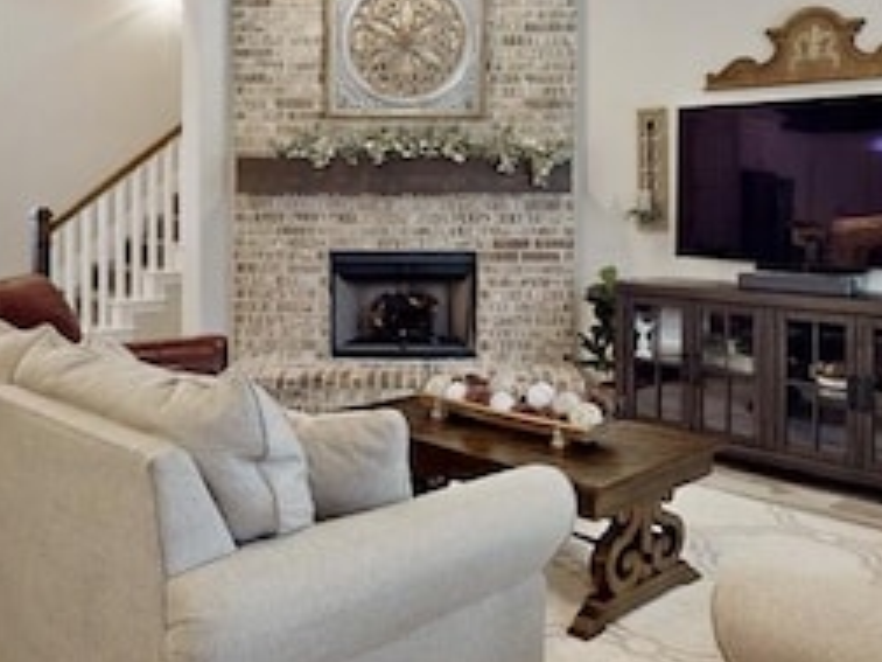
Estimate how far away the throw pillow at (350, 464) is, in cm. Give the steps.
Endpoints: (290, 423), (407, 423)
True size ≈ 23.6 cm
Size in the image = 407 − 290 = 117 px
Focal length ≈ 960 px
Depth = focal length × true size / size in the image = 960 × 23.6 / 117 = 193.6 cm
